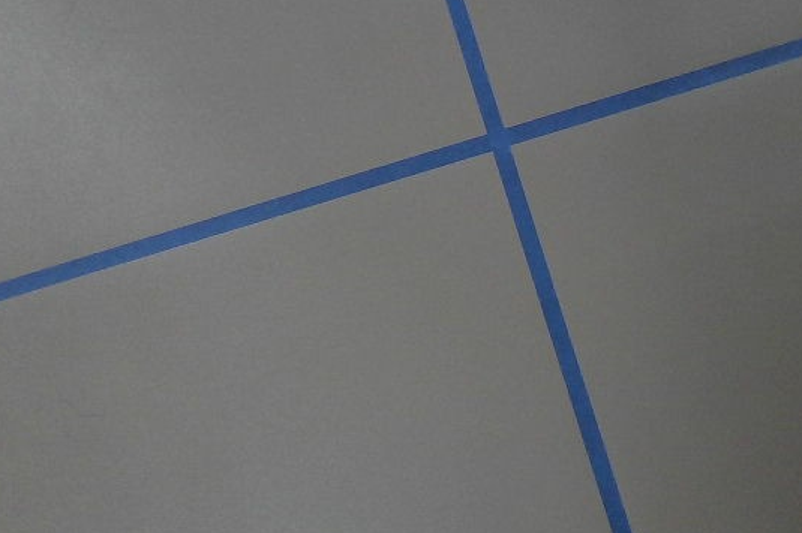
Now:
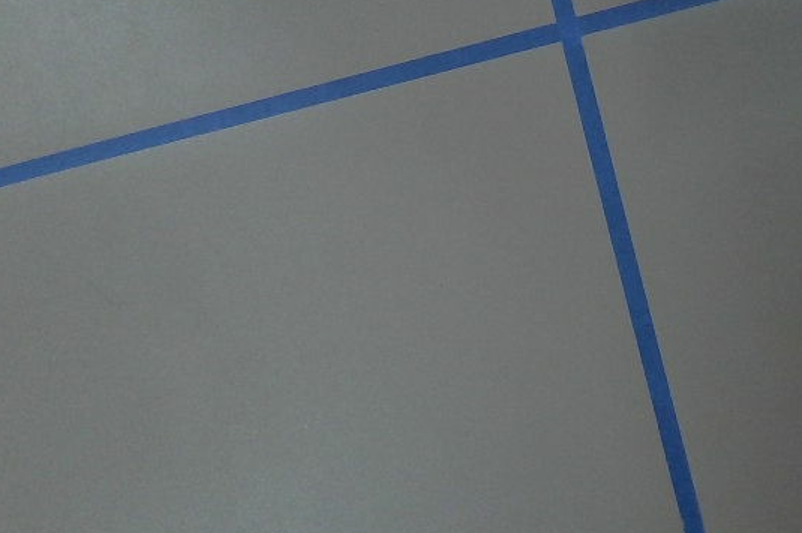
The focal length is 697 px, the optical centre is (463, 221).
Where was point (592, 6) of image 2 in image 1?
[519, 118]
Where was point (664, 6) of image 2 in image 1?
[584, 116]
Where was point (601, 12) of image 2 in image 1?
[527, 123]
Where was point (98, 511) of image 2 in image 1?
out of view
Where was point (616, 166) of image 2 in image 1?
[549, 263]
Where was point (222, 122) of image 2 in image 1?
[181, 238]
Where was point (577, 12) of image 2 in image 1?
[506, 124]
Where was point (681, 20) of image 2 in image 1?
[599, 127]
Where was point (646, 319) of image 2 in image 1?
[585, 405]
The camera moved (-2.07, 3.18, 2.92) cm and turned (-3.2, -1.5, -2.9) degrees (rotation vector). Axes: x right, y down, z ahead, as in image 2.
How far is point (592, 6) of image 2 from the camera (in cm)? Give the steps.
Same point in image 1: (519, 118)
Lens distortion: small
With the camera's turn undone = (519, 118) rotated by (3.2, 1.5, 2.9) degrees = (544, 81)
Disparity in y = 81 - 6 = 75 px
Pixels from centre = 81 - 221 = -140 px
Depth = (focal length × move down - pixels from centre × move ahead) / disparity = (697 × 3.18 - (-140) × 2.92) / 75 = (2216.46 - (-408.8)) / 75 = 2625.26 / 75 = 35.0 cm
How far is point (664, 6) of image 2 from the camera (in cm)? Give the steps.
Same point in image 1: (584, 116)
Lens distortion: small
With the camera's turn undone = (584, 116) rotated by (3.2, 1.5, 2.9) degrees = (610, 82)
Disparity in y = 82 - 6 = 76 px
Pixels from centre = 82 - 221 = -139 px
Depth = (focal length × move down - pixels from centre × move ahead) / disparity = (697 × 3.18 - (-139) × 2.92) / 76 = (2216.46 - (-405.88)) / 76 = 2622.34 / 76 = 34.5 cm
